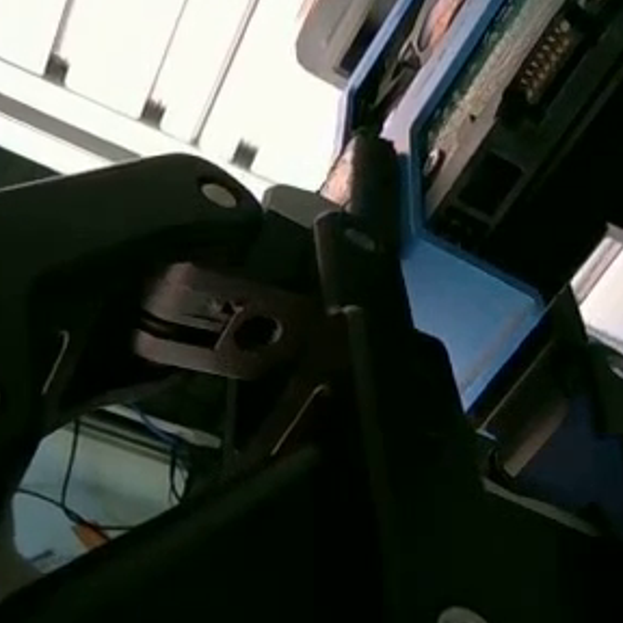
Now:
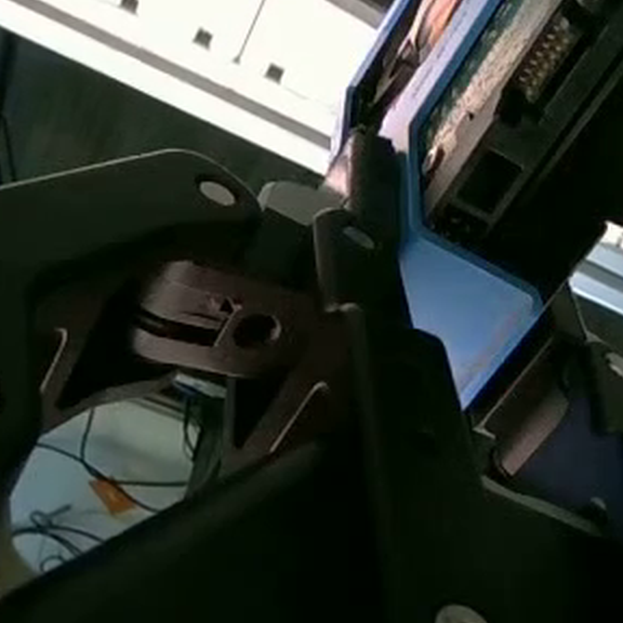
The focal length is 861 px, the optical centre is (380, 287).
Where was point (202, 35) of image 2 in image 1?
[151, 109]
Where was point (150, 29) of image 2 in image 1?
[84, 102]
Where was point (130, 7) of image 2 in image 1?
[58, 75]
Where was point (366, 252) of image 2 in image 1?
on the gripper
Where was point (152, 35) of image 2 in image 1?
[87, 110]
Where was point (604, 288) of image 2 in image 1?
out of view
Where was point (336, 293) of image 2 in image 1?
on the gripper
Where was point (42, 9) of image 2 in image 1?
out of view
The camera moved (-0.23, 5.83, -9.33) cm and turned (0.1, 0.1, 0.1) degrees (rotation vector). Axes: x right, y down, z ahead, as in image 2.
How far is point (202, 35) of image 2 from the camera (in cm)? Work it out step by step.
In image 1: (151, 109)
Lens distortion: small
With the camera's turn undone = (151, 109) rotated by (-0.1, -0.1, -0.1) degrees = (149, 111)
Shift in y = 111 - 35 = 76 px
Pixels from centre = 111 - 287 = -176 px
Depth = (focal length * move down - pixels from centre * move ahead) / shift = (861 * 5.83 - (-176) * (-9.33)) / 76 = (5019.63 - 1642.08) / 76 = 3377.55 / 76 = 44.4 cm
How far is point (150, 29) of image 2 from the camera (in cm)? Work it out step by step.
In image 1: (84, 102)
Lens distortion: small
With the camera's turn undone = (84, 102) rotated by (-0.1, -0.1, -0.1) degrees = (82, 104)
Shift in y = 104 - 29 = 75 px
Pixels from centre = 104 - 287 = -183 px
Depth = (focal length * move down - pixels from centre * move ahead) / shift = (861 * 5.83 - (-183) * (-9.33)) / 75 = (5019.63 - 1707.39) / 75 = 3312.24 / 75 = 44.2 cm
